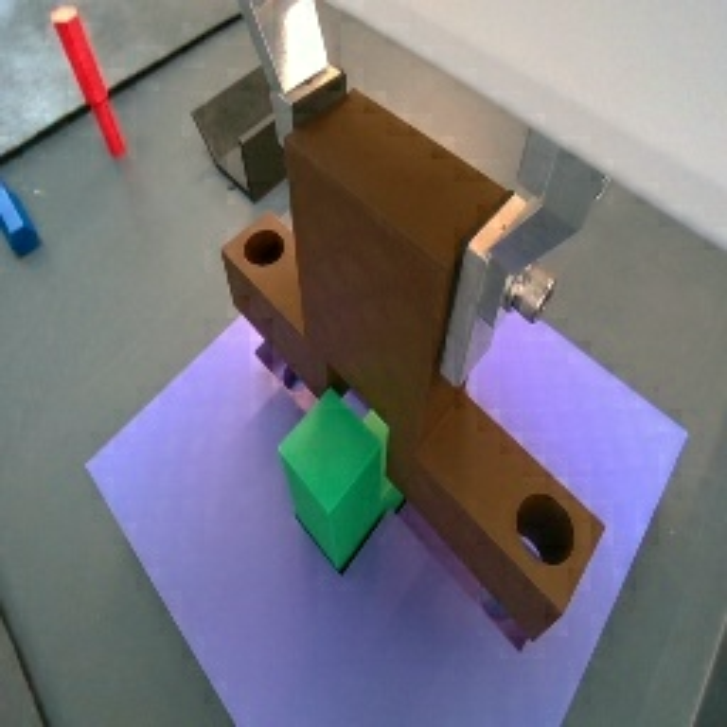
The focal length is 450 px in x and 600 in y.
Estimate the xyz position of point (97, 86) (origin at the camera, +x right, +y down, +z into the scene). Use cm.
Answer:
(-23.8, -19.5, 40.8)

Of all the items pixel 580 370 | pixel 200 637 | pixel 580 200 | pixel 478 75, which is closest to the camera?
pixel 478 75

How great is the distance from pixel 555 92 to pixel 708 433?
317 mm

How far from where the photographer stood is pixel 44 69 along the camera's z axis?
0.465 m

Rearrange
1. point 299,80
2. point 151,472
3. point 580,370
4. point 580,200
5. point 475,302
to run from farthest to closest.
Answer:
1. point 580,370
2. point 151,472
3. point 299,80
4. point 475,302
5. point 580,200

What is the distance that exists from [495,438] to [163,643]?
0.203m

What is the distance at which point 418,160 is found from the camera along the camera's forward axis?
132 millimetres

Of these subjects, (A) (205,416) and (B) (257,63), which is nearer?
(A) (205,416)

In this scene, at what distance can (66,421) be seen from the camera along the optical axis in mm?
314

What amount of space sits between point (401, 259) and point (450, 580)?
0.434 ft

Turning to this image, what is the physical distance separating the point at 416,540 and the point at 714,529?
0.194m

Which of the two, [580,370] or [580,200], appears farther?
[580,370]

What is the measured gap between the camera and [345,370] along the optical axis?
184 mm

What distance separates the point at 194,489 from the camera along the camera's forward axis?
230 mm

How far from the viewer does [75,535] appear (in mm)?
277

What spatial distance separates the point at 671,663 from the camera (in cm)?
23.6

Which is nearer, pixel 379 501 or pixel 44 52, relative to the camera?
pixel 379 501

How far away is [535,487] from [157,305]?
1.009ft

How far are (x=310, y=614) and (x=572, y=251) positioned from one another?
0.309 m

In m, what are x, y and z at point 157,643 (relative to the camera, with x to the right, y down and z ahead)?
(-0.111, 0.117, 0.249)

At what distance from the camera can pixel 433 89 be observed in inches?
19.20

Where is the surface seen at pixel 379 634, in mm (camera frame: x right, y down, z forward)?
(11, 89, 197)

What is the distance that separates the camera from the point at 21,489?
0.292m
